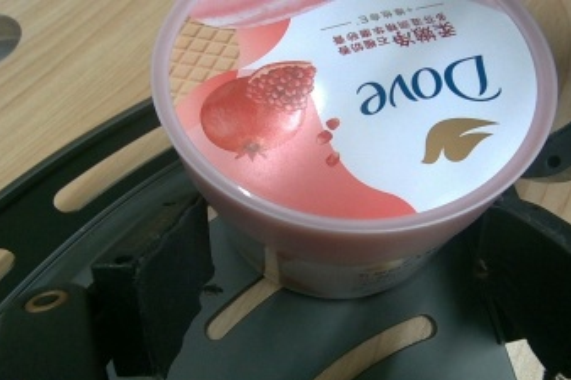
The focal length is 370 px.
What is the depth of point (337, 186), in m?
0.064
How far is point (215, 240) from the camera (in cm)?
14.6
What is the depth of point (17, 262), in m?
0.129
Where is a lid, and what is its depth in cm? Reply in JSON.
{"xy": [369, 114], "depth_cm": 7.2}
